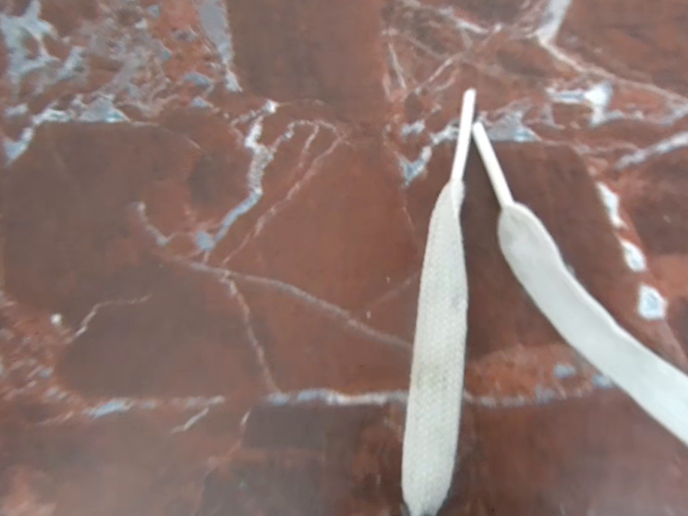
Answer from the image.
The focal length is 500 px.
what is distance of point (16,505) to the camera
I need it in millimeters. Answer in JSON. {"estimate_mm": 122}
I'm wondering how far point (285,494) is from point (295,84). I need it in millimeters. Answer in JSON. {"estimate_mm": 82}
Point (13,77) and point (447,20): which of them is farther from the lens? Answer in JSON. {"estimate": "point (13,77)"}
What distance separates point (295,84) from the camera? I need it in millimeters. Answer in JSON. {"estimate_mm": 112}
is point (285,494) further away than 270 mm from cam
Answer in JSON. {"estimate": false}
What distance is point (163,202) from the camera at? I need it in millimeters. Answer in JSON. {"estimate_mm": 118}
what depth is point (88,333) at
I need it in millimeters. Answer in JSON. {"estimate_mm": 120}
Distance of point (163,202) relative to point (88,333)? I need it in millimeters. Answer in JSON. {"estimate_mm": 32}
